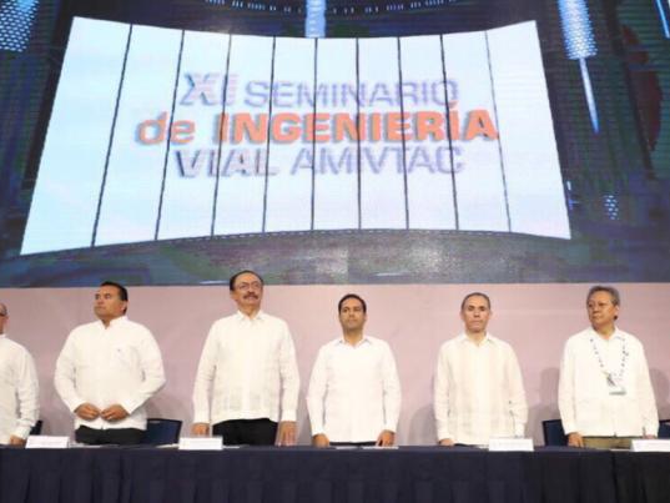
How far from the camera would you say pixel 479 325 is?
4485mm

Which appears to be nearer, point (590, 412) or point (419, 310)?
point (590, 412)

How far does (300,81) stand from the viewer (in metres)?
5.54

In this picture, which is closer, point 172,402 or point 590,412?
point 590,412

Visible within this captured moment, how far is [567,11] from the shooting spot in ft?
18.3

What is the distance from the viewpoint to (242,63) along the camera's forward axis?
5.59m

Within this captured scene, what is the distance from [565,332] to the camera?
17.6 ft

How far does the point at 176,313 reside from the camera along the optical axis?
5438mm

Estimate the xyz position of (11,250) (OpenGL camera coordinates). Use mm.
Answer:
(-1894, 7, -5431)

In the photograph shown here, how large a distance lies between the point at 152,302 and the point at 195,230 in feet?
1.62

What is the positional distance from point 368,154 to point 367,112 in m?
0.25

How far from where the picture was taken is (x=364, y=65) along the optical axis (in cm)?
555

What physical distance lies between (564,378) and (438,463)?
146 cm

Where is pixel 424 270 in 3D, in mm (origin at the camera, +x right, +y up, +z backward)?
(518, -108, -5407)

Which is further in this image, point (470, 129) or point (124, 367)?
point (470, 129)

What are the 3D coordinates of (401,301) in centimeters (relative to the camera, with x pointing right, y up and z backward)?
(38, -29, -542)

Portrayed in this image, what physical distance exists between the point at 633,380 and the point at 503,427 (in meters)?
0.63

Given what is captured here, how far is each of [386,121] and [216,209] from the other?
3.66 ft

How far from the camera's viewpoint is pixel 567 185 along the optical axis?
5.38 m

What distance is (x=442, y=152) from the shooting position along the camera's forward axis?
5.44 m

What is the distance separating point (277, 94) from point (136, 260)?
1281 millimetres
